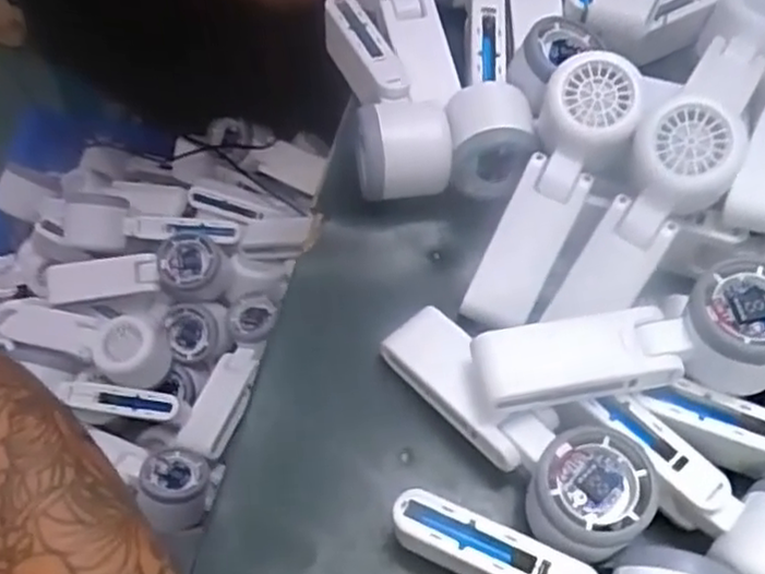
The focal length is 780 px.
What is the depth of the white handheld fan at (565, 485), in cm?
41.1
